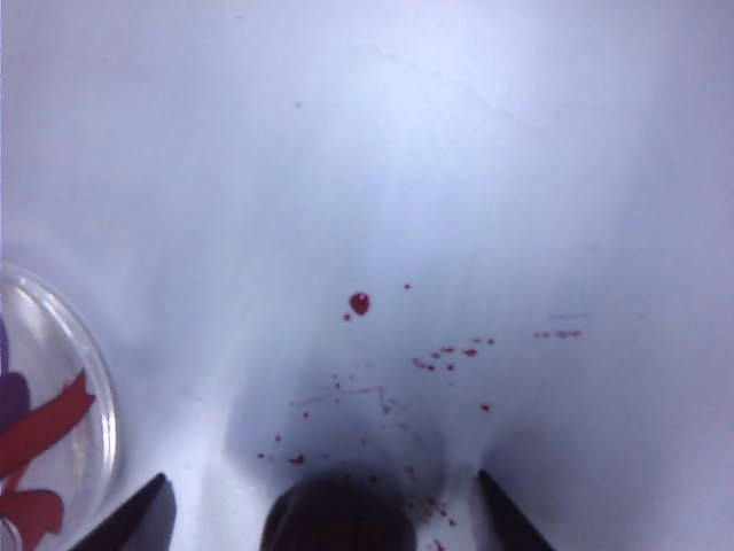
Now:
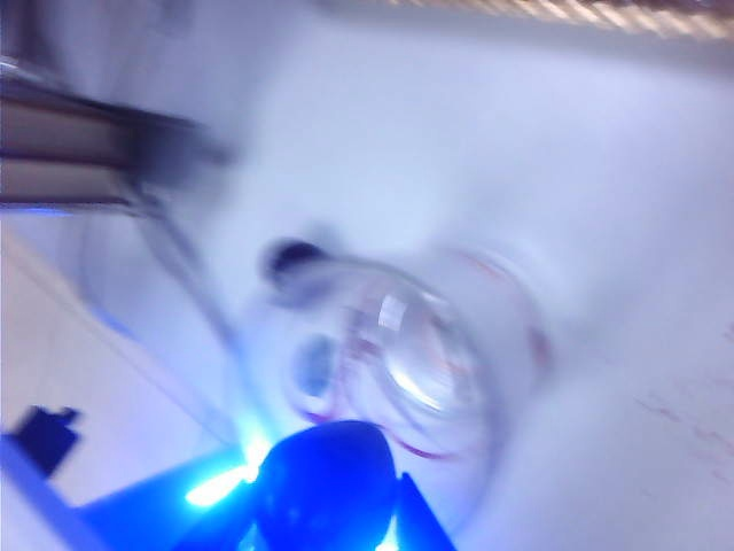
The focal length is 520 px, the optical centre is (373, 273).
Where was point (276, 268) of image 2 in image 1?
out of view
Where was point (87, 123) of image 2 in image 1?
out of view
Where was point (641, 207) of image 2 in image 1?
[170, 147]
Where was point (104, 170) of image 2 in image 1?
out of view
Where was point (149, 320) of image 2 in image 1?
out of view
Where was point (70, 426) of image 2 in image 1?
out of view
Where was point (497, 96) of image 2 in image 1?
out of view
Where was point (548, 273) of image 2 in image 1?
[78, 286]
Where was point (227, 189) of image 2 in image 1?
out of view
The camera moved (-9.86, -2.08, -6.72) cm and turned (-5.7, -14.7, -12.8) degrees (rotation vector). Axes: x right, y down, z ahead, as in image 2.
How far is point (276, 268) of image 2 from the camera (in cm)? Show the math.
In image 1: out of view, so can't triangulate
Depth by eye ≈ 25.1 cm
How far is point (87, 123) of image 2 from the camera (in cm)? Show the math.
In image 1: out of view, so can't triangulate
Depth by eye ≈ 24.0 cm
